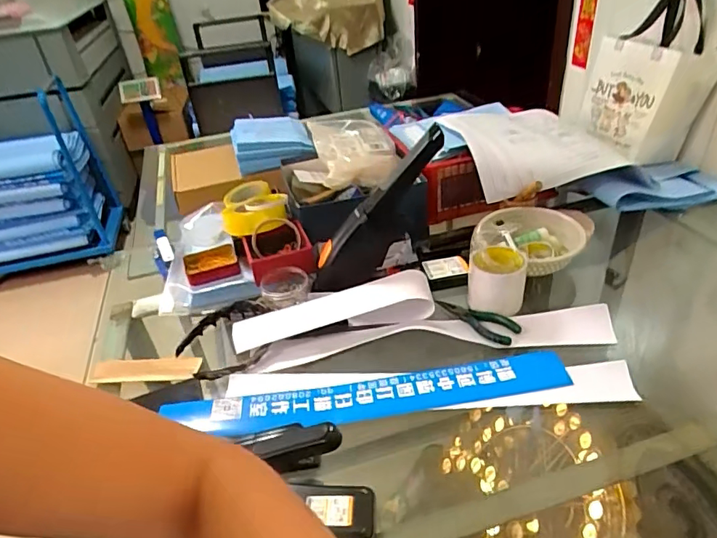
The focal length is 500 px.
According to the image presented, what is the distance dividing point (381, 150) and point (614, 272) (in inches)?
33.90

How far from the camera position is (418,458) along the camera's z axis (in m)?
1.44

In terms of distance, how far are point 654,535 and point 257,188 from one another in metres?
1.59

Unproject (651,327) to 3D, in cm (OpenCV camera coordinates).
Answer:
(94.4, 18.8, 159.1)

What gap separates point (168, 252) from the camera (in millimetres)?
1094

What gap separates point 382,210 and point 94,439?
25.10 inches

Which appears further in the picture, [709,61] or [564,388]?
[709,61]

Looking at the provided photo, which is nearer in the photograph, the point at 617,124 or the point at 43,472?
the point at 43,472

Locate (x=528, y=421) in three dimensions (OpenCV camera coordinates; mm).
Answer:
(461, 413, 1350)

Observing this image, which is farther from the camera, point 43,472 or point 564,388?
point 564,388

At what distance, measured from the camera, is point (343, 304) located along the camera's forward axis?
2.783 feet

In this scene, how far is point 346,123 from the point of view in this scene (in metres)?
1.27

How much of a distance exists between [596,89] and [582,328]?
72.6cm

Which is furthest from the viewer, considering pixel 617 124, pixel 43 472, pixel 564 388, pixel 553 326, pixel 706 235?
pixel 706 235

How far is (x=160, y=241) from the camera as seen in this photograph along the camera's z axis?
3.538 ft

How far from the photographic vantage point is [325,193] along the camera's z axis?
1.10 meters

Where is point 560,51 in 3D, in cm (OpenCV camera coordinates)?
(67.4, -72.4, 165.8)

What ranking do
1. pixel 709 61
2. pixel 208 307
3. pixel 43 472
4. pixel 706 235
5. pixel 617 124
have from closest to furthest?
pixel 43 472 < pixel 208 307 < pixel 709 61 < pixel 617 124 < pixel 706 235

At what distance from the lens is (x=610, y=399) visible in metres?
0.70

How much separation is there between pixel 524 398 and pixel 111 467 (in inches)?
23.20

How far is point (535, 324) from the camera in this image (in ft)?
2.72

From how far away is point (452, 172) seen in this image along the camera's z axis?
3.598 feet

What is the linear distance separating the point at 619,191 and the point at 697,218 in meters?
0.41
